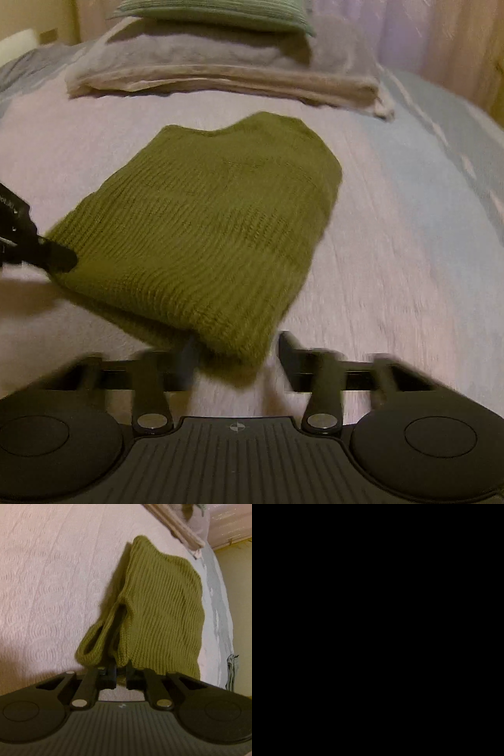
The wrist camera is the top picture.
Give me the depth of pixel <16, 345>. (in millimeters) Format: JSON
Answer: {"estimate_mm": 175}
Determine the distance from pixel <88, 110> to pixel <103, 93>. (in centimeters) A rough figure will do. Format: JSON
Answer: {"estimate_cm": 10}
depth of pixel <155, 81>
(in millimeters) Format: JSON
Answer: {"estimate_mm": 540}
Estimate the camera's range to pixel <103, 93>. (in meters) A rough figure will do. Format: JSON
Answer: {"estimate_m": 0.54}
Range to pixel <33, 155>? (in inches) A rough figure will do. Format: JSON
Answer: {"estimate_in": 14}
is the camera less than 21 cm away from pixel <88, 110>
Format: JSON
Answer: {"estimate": false}
